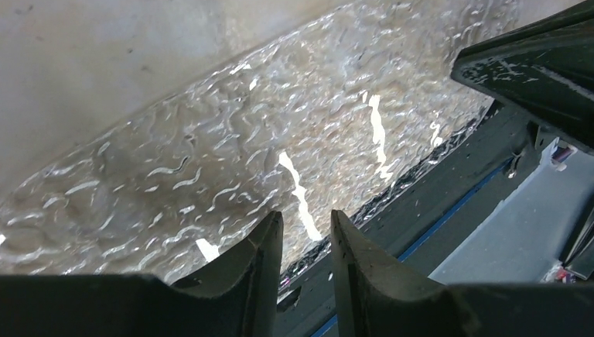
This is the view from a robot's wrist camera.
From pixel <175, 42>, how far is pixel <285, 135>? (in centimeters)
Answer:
5.6 cm
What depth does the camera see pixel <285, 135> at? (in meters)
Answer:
0.141 m
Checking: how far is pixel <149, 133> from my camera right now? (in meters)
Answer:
0.110 m
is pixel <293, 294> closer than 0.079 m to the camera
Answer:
no
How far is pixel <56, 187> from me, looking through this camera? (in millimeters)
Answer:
101 mm
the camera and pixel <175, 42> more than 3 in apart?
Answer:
yes
